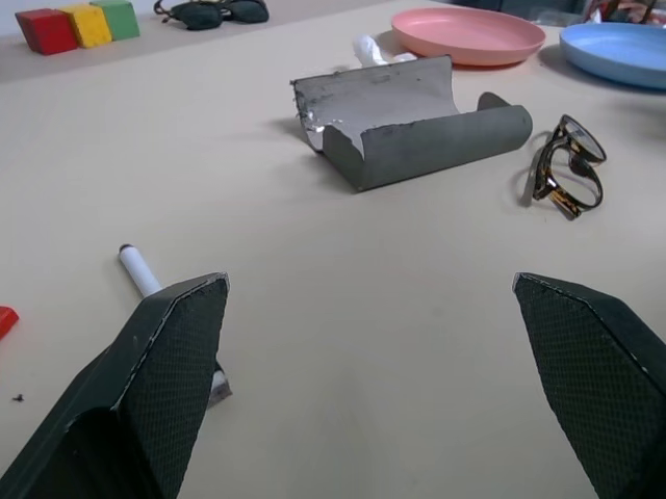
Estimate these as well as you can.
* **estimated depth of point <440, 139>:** 287 mm.
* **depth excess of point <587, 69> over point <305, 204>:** 194 mm.
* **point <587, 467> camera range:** 73 mm.
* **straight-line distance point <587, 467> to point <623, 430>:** 14 mm.
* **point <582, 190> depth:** 285 mm.
